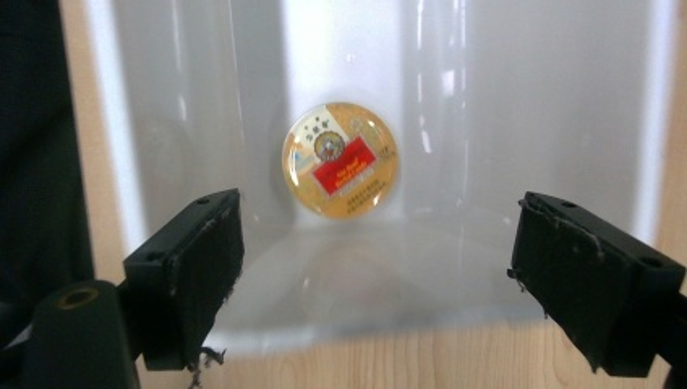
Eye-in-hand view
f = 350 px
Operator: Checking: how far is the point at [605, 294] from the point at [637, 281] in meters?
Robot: 0.007m
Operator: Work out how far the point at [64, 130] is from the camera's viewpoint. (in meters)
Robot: 0.257m
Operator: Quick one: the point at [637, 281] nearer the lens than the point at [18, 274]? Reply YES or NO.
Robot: YES
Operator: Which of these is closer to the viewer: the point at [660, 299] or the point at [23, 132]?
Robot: the point at [660, 299]
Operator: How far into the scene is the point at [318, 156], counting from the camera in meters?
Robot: 0.216m
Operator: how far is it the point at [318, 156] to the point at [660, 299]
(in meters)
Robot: 0.174m
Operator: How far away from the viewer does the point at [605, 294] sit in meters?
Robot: 0.069m
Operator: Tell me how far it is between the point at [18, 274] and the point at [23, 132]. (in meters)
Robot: 0.114m
